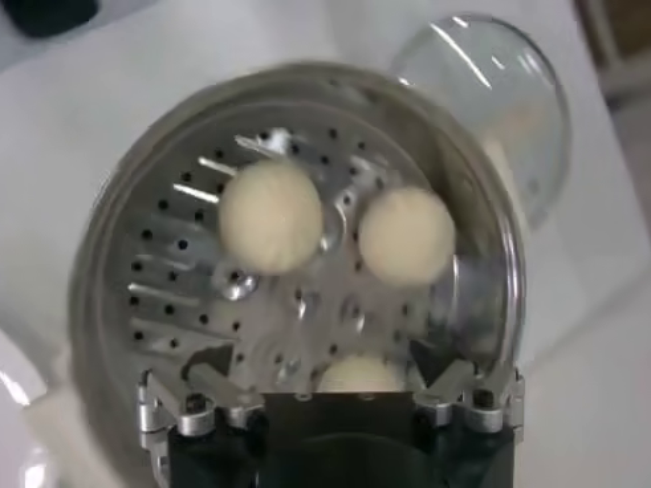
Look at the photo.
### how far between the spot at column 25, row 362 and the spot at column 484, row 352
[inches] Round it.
About 16 in apart.

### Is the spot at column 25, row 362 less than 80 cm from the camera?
Yes

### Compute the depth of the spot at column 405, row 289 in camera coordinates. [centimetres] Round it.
Around 37 cm.

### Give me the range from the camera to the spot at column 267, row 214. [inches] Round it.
Roughly 11 in from the viewpoint.

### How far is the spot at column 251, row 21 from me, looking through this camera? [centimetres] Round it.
That's 46 cm.

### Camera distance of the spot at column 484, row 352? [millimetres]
Estimated at 338 mm.

